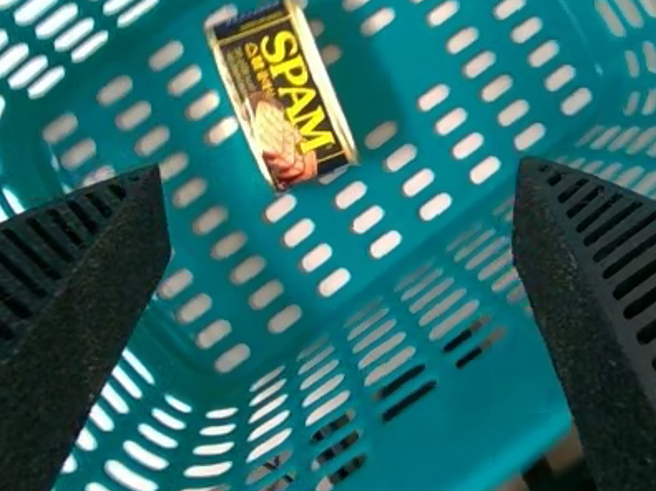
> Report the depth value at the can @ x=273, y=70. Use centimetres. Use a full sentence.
Seen from the camera, the can @ x=273, y=70 lies at a depth of 33.0 cm.
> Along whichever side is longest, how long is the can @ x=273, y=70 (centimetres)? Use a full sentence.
The real-world length of the can @ x=273, y=70 comes to approximately 9.2 cm.
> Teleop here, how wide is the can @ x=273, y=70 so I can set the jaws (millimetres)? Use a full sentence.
The real-world width of the can @ x=273, y=70 is close to 50 mm.
